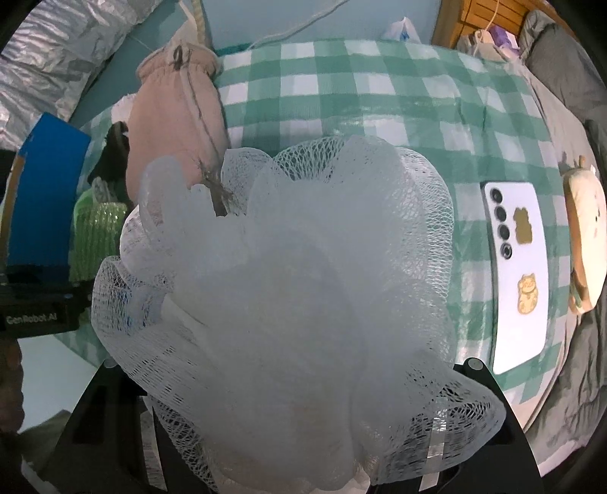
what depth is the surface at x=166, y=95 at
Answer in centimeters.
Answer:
15.4
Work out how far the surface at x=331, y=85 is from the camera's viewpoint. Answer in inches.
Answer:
6.9
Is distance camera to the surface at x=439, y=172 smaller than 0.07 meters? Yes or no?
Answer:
No.
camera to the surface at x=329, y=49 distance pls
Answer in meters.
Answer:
0.180
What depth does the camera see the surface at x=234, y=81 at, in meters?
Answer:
0.195
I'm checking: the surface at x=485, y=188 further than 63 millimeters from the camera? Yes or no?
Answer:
Yes.
